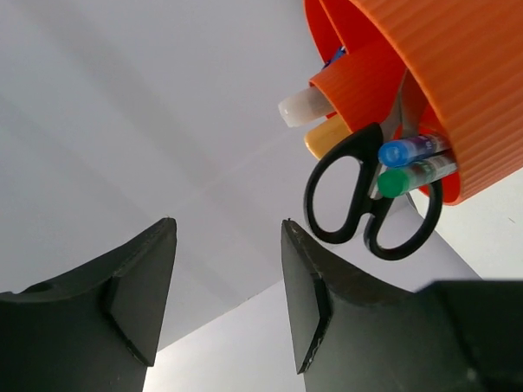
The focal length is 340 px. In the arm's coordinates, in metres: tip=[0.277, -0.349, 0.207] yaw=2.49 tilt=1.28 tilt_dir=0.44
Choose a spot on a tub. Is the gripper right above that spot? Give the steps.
Tub: pixel (441, 59)
Where the gripper would land: (448, 95)
Error right in the picture ~ -0.014 m
Error up in the picture ~ 0.002 m
Picture right, in the arm's axes = (cos(yaw), sin(yaw)) = (cos(2.49), sin(2.49)) = (-0.795, 0.606)
Picture up, in the arm's axes = (-sin(yaw), cos(yaw)) = (-0.606, -0.795)
Move = error right * picture right + error up * picture up = -0.014 * (-0.795, 0.606) + 0.002 * (-0.606, -0.795) = (0.010, -0.010) m
Target = tip + move = (0.277, -0.349) + (0.010, -0.010) = (0.287, -0.359) m
Length of the move = sqrt(0.010**2 + (-0.010)**2) = 0.014 m
Lined up (within 0.02 m)? 0.014 < 0.02, so yes
